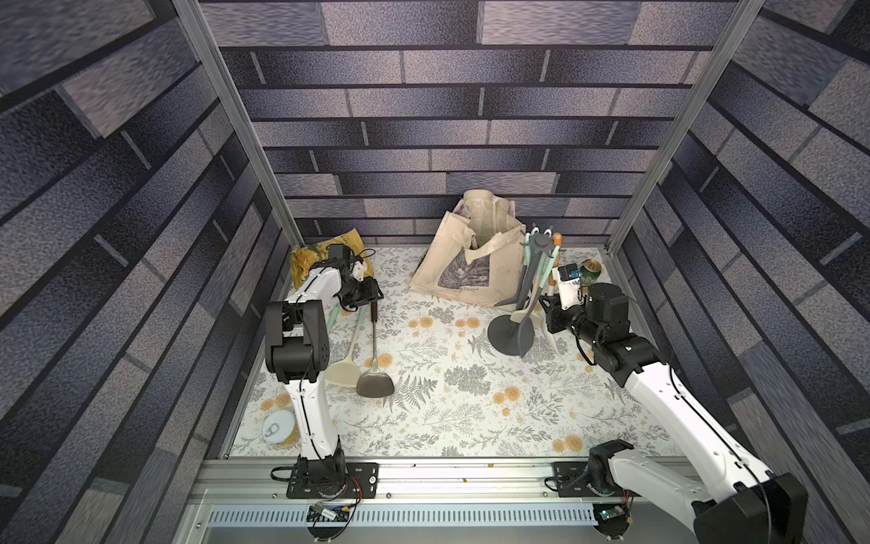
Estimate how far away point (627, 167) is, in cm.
103.1
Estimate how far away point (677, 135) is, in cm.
91.2
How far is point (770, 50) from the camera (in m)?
0.673
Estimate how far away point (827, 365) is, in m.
0.573
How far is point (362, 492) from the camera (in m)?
0.738
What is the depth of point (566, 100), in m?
0.881
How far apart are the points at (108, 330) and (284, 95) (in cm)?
65.8
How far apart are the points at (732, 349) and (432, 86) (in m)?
0.961
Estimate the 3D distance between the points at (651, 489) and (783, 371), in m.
0.377
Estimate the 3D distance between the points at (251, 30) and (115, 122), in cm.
37.7
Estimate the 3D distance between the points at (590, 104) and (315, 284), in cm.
84.4
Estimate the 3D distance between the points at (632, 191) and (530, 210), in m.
0.330
